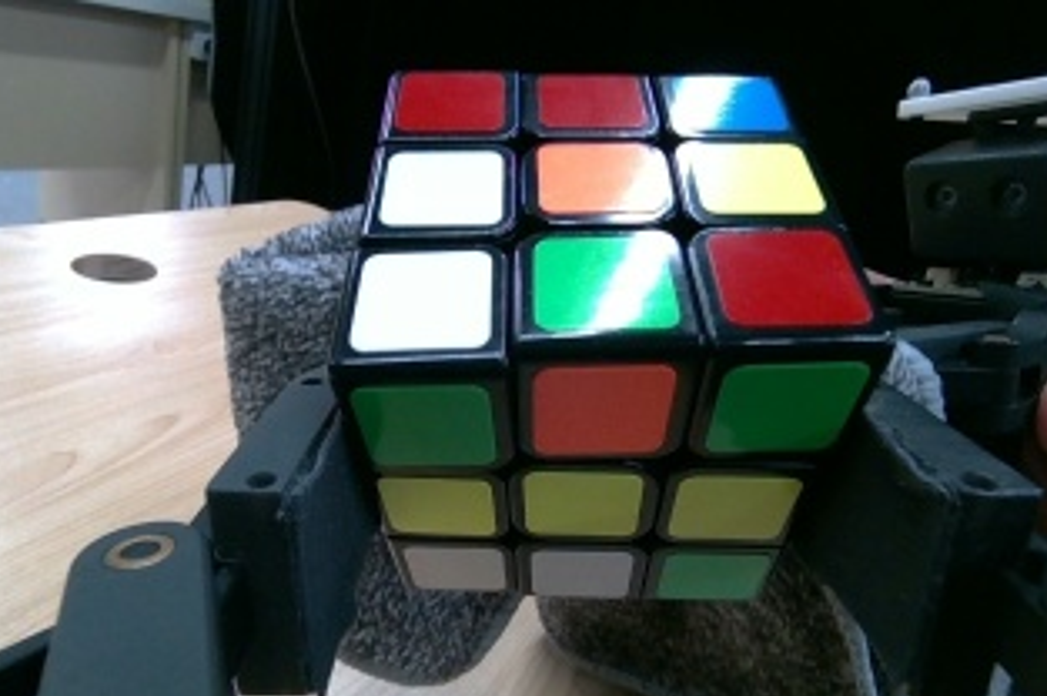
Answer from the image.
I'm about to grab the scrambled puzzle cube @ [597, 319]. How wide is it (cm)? about 6 centimeters
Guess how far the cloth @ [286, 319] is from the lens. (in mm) about 162 millimeters
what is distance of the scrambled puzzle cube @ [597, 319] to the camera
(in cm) about 8 centimeters
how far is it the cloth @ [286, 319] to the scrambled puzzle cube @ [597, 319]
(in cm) about 10 centimeters
